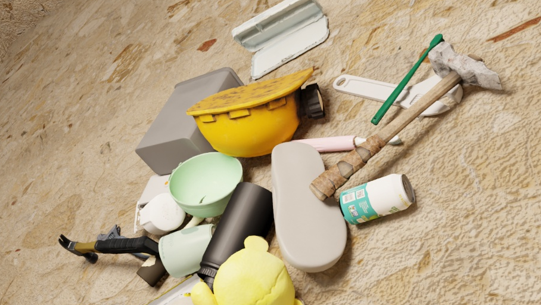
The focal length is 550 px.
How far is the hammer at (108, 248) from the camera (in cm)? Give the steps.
Edge pixels: (60, 244), (158, 245)
True span across the line of sight ~ 20.9 cm
Apparent span = sqrt((158 - 60)**2 + (245 - 244)**2) = 98 px
Depth = focal length * true span / apparent span = 550 * 20.9 / 98 = 117.3 cm
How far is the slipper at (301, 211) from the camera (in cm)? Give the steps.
Edge pixels: (297, 141), (315, 272)
True span across the line of sight ~ 21.8 cm
Apparent span = sqrt((315 - 297)**2 + (272 - 141)**2) = 132 px
Depth = focal length * true span / apparent span = 550 * 21.8 / 132 = 90.8 cm
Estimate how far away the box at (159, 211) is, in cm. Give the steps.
Edge pixels: (142, 227), (175, 202)
True span across the line of sight ~ 8.8 cm
Apparent span = sqrt((175 - 142)**2 + (227 - 202)**2) = 41 px
Depth = focal length * true span / apparent span = 550 * 8.8 / 41 = 118.0 cm
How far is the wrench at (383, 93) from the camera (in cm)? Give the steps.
Edge pixels: (333, 88), (462, 86)
True span across the line of sight ~ 22.6 cm
Apparent span = sqrt((462 - 333)**2 + (88 - 86)**2) = 129 px
Depth = focal length * true span / apparent span = 550 * 22.6 / 129 = 96.4 cm
